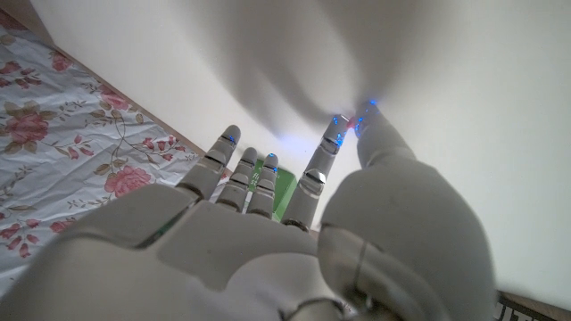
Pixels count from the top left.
Is the distance from the camera to the surface at (456, 39) smaller than the distance from the camera to the surface at (458, 122)?
Yes
Do you think the surface at (326, 49) or the surface at (488, 224) is closer to the camera?
The surface at (326, 49) sits closer.
distance from camera to the surface at (509, 128)?
10.6 cm.
How distant is the surface at (456, 39) from the surface at (509, 128)?
5.7 cm
Let me know the depth of the surface at (483, 69).
Maybe 9.2 cm.
Guess how far the surface at (500, 100) is from the lens.
Close to 9.8 cm.
What's the 3D distance the surface at (500, 100) to the surface at (458, 122)?
~2.0 cm
